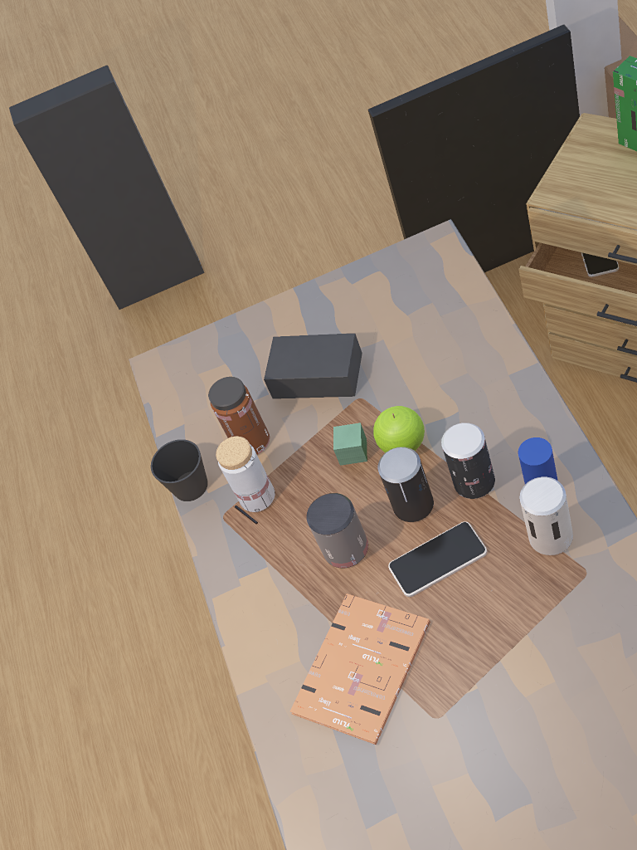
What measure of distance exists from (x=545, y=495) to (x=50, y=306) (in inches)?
94.93

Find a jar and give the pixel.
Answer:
(238, 412)

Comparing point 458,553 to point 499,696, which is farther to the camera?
point 458,553

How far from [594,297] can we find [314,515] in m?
1.20

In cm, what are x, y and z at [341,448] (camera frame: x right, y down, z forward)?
(3.7, 3.8, 203.9)

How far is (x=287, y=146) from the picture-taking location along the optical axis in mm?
4031

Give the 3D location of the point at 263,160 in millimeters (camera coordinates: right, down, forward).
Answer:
(-177, -847, 4020)

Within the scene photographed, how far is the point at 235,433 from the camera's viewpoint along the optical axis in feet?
6.81

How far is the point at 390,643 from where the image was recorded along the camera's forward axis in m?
1.85

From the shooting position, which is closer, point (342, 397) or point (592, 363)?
point (342, 397)

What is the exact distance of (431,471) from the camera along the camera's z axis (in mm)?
2025

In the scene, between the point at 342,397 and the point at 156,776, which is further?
the point at 156,776

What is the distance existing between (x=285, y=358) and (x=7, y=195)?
2.40 meters

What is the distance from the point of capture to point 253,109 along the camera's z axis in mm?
4187

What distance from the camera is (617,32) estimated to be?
3340mm

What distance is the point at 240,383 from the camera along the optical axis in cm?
203.8

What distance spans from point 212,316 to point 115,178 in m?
0.49

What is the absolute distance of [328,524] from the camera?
188.1 cm

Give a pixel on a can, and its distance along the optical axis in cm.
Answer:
(547, 515), 178.9 cm
